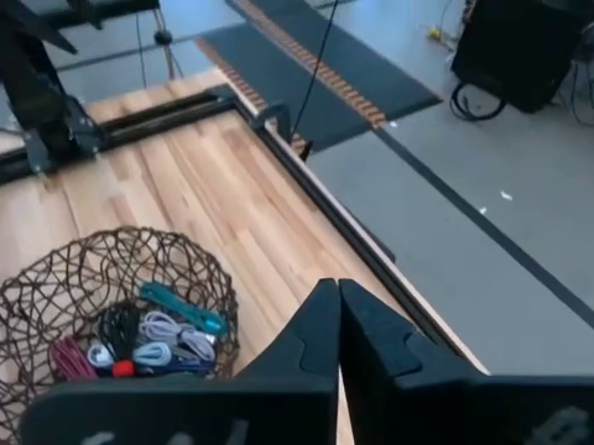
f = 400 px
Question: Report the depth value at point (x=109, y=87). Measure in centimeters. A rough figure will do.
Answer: About 239 cm.

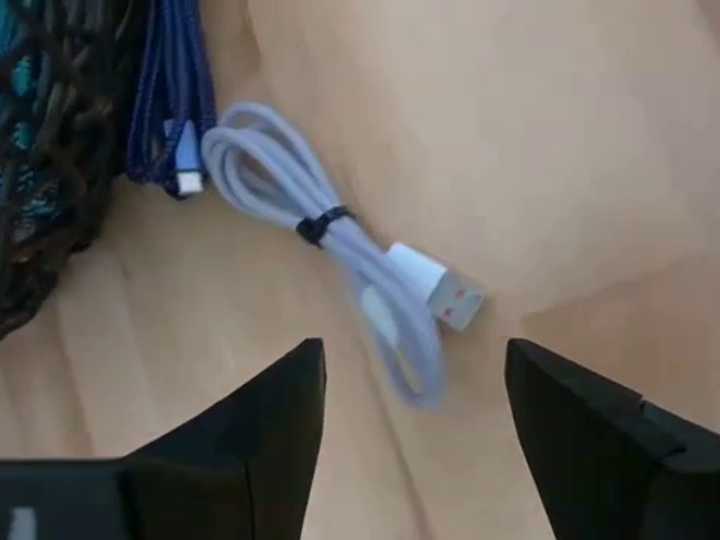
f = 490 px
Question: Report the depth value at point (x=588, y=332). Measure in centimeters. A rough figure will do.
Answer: About 12 cm.

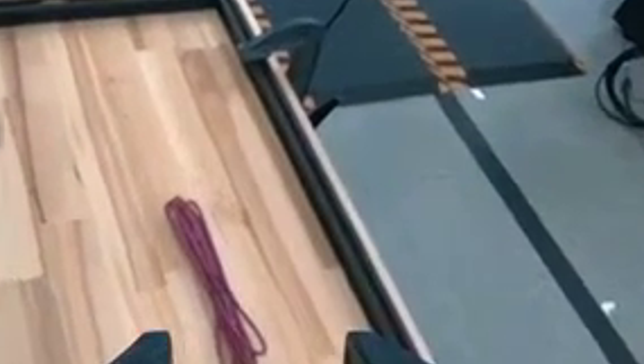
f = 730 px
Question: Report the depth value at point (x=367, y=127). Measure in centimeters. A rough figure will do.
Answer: About 207 cm.

